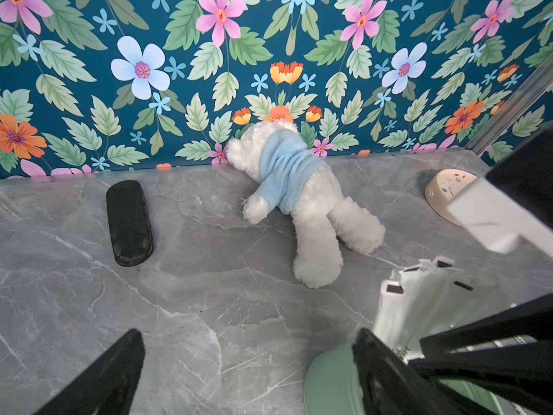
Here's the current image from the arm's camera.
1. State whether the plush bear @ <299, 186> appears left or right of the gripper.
right
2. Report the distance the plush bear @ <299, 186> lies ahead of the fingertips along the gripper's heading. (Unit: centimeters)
28.4
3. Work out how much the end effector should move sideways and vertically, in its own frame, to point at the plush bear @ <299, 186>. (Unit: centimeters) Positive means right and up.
7.5, -5.0
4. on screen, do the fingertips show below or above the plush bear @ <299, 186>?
below
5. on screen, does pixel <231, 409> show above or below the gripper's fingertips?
below
